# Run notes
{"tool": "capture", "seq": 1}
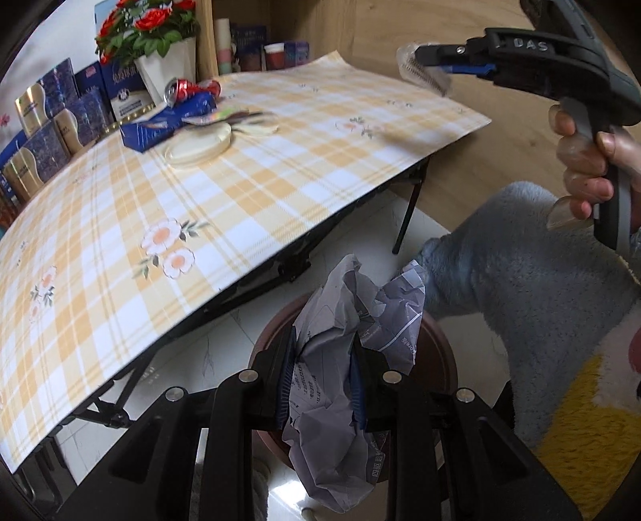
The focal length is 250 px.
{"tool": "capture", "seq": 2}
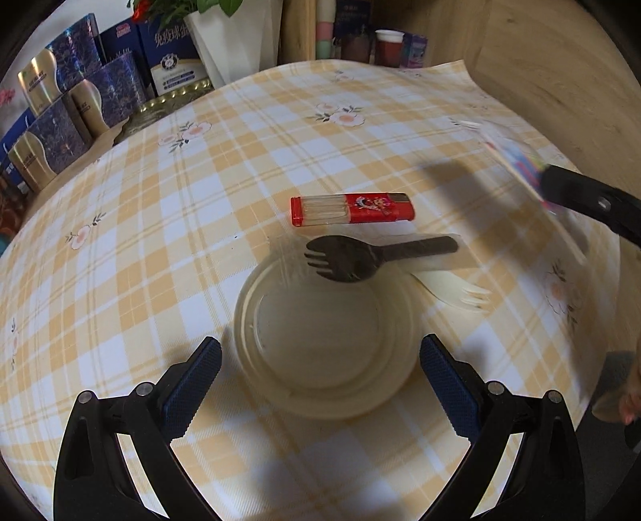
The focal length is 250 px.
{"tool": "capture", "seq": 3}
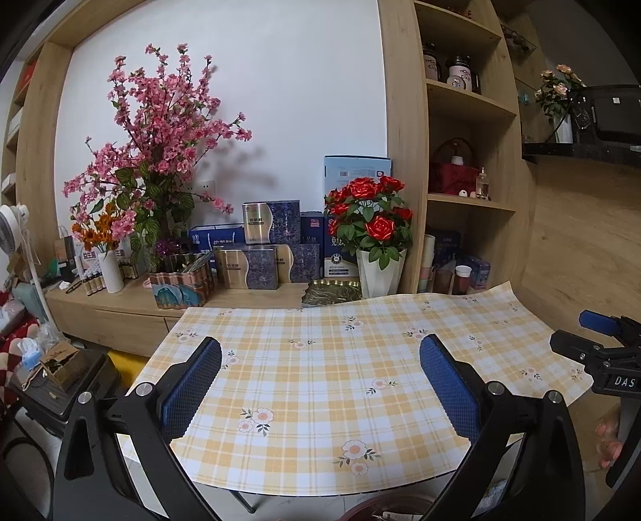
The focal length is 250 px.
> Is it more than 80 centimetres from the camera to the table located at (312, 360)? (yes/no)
No
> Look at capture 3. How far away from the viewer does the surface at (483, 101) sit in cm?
Along the camera's viewing axis, the surface at (483, 101) is 56 centimetres out.
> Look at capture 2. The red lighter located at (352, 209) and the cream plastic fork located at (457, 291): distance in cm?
The red lighter located at (352, 209) and the cream plastic fork located at (457, 291) are 9 centimetres apart.
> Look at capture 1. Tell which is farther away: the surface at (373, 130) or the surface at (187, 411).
Of the two, the surface at (373, 130) and the surface at (187, 411), the farther is the surface at (373, 130).
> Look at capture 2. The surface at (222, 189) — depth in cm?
From the lens, the surface at (222, 189) is about 18 centimetres away.
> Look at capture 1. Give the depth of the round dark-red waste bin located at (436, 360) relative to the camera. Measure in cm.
The estimated depth of the round dark-red waste bin located at (436, 360) from the camera is 29 centimetres.
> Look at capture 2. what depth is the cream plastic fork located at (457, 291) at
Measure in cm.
The estimated depth of the cream plastic fork located at (457, 291) from the camera is 14 centimetres.
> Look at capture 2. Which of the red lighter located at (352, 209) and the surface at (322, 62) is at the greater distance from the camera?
Of the pair the red lighter located at (352, 209) and the surface at (322, 62), the one farther out is the surface at (322, 62).
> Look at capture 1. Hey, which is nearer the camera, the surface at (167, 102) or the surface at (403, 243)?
Looking at the surface at (167, 102) and the surface at (403, 243), what sits nearer the lens is the surface at (167, 102).
